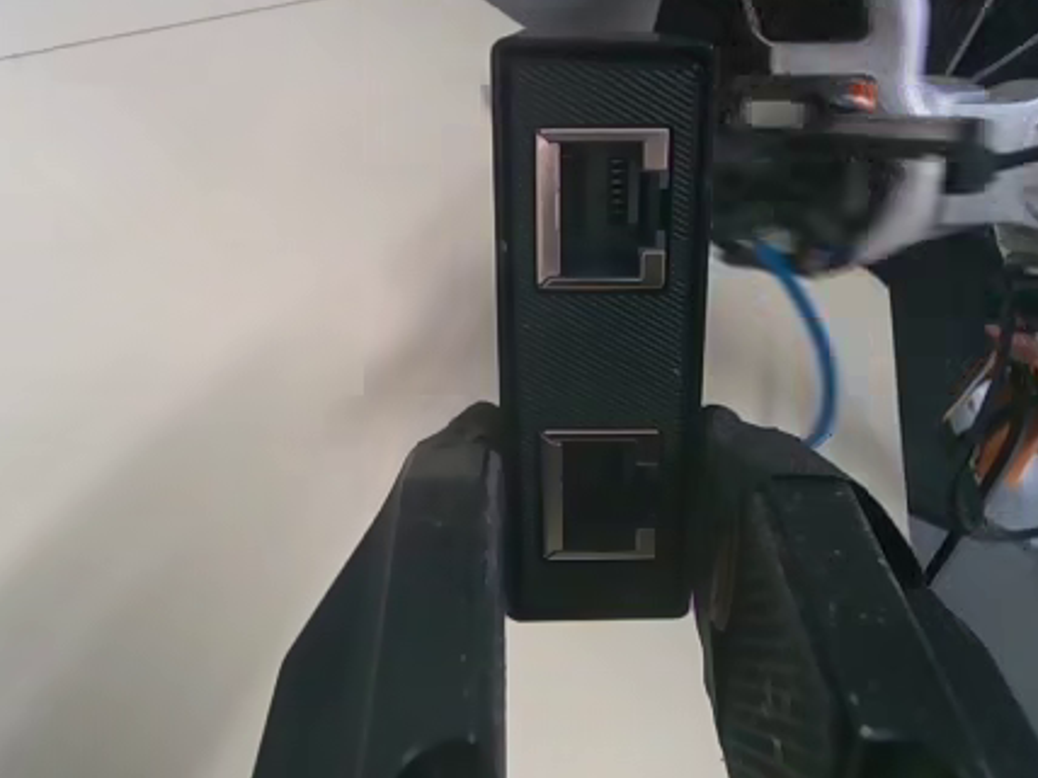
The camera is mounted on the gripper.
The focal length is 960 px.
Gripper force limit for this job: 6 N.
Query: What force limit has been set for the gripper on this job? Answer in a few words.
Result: 6 N
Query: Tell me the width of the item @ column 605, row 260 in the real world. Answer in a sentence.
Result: It's about 2 centimeters across.
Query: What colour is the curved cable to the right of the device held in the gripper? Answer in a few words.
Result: Blue
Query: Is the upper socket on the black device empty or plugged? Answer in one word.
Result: Empty
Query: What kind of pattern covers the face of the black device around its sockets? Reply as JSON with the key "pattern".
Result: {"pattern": "fine diagonal lines"}
